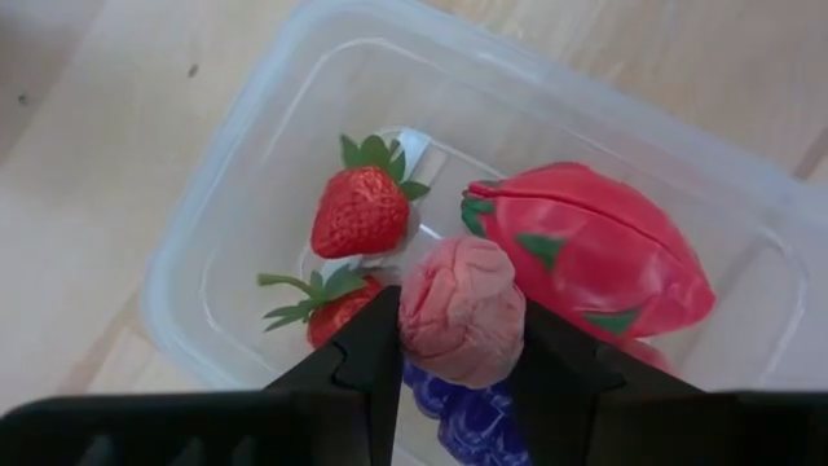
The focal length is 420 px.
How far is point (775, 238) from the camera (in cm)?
14.6
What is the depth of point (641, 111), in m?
0.155
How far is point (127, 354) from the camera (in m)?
0.174
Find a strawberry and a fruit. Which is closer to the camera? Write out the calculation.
Strawberry: pixel (360, 221), depth ≈ 13.6 cm
Fruit: pixel (599, 251), depth ≈ 10.8 cm
Compare the depths: 10.8 < 13.6
Closer to the camera: fruit
